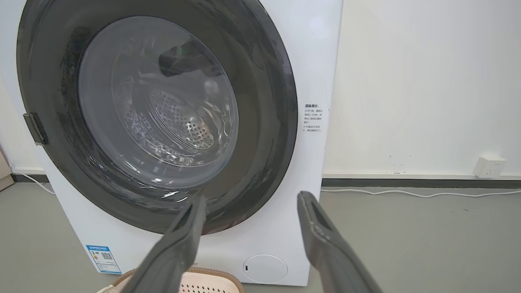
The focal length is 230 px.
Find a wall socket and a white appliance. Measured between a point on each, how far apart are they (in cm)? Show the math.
Wall socket: at (491, 163), depth ≈ 81.5 cm
White appliance: at (245, 54), depth ≈ 31.5 cm
Gap in the image plane ≈ 92.9 cm
Depth gap = 81.5 - 31.5 = 50.0 cm
Distance = √(gap in the image plane² + depth gap²) = √(92.9² + 50.0²) = 105.5 cm
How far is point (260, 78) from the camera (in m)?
0.324
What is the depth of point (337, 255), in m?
0.072
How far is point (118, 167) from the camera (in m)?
0.460
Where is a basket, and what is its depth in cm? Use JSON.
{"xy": [209, 285], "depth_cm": 48.3}
